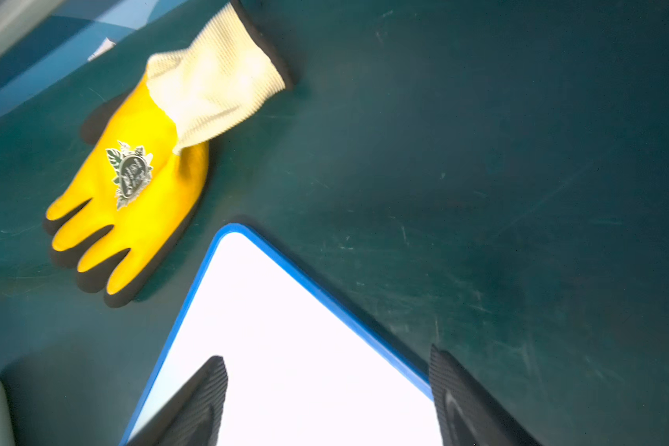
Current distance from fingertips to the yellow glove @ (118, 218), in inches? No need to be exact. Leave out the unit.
7
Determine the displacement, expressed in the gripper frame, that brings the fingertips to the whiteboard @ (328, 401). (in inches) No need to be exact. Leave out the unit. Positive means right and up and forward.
(0, -2, 1)
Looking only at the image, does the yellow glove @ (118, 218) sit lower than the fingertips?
no
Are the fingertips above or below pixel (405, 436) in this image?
above
